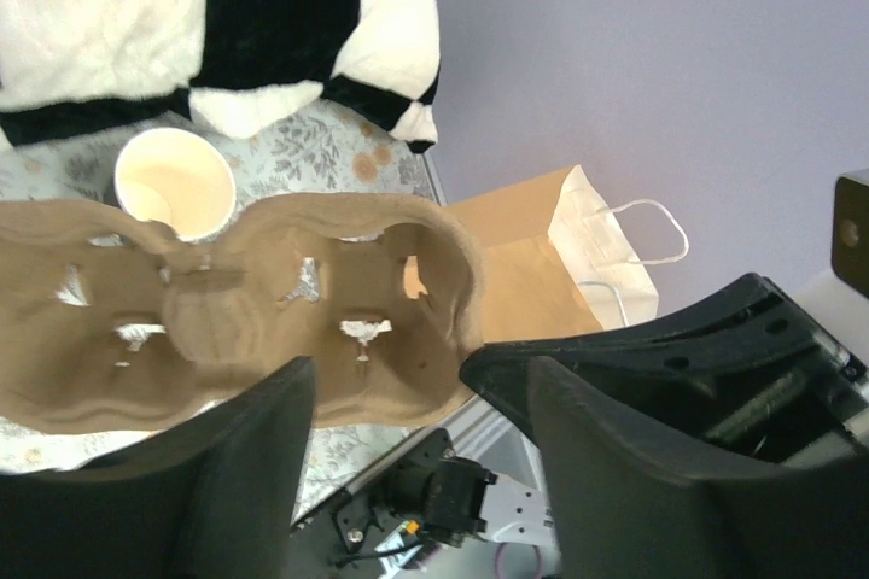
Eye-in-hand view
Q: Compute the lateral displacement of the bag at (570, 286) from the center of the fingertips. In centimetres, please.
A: right by 13.4 cm
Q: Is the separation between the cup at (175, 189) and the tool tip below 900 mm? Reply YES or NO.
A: YES
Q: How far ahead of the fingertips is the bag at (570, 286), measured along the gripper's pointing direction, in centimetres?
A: 24.4 cm
